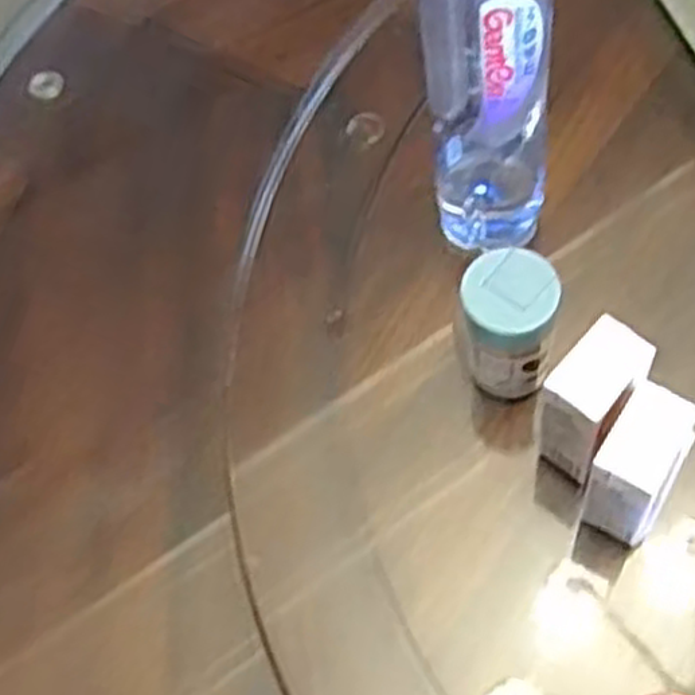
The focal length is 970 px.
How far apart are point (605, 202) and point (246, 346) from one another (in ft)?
0.775

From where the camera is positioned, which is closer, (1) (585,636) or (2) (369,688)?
(2) (369,688)

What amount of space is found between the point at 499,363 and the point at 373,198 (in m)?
0.172

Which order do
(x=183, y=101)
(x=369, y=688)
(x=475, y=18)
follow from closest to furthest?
(x=475, y=18) → (x=369, y=688) → (x=183, y=101)

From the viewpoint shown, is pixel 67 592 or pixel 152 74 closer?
pixel 67 592

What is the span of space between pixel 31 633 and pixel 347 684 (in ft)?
0.726

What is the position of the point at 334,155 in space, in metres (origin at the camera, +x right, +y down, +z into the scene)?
(-0.006, -0.123, 0.649)

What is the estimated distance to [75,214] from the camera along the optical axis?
2.436ft

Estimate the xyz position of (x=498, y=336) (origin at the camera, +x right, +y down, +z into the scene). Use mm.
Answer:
(77, -5, 491)

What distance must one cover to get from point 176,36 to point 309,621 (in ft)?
1.626

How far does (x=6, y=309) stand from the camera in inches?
28.37

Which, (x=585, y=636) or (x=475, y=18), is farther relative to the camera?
(x=585, y=636)

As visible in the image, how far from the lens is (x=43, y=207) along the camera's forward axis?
0.751 m

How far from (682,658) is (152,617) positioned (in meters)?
1.375

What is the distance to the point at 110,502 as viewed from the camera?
638 millimetres

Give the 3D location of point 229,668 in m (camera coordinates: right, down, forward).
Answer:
(-0.070, 0.195, 0.591)

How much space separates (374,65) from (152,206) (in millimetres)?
189

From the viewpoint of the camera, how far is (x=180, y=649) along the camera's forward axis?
59.6 centimetres

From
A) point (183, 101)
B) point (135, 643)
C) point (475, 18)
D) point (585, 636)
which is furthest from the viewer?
point (585, 636)

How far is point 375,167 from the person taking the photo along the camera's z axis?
640mm

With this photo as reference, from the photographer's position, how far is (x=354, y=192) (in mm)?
634

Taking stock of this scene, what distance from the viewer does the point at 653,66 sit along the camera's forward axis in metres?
0.644

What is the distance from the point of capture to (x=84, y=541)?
2.066ft
